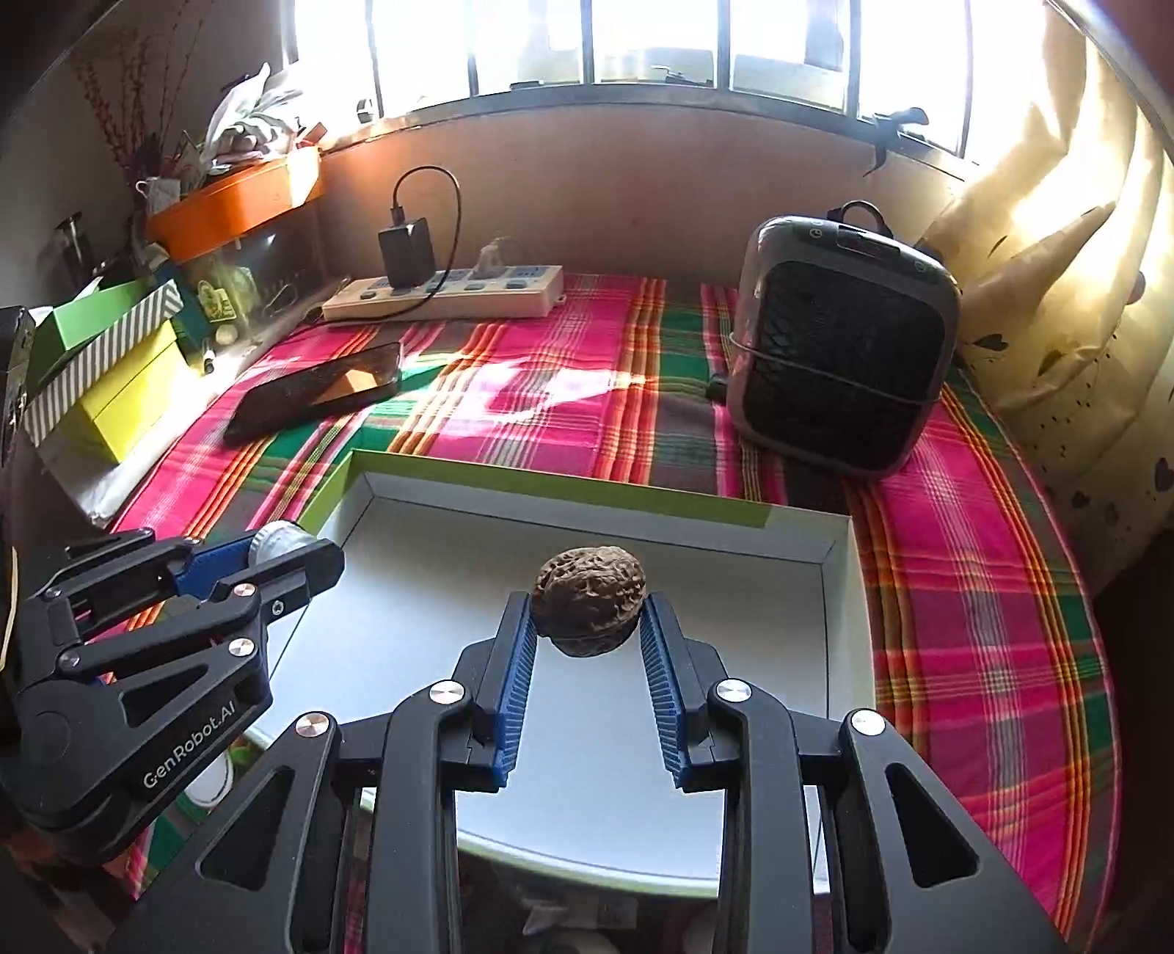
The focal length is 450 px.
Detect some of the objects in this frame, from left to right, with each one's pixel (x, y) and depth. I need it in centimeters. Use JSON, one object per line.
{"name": "white bottle cap", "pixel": [274, 539], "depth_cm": 13.1}
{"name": "black smartphone", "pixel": [348, 384], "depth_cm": 30.0}
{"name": "black power adapter", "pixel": [407, 252], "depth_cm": 36.5}
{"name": "white shallow box", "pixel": [435, 551], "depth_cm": 20.6}
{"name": "white power strip", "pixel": [521, 291], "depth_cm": 36.1}
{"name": "black portable speaker", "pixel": [844, 335], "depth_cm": 17.8}

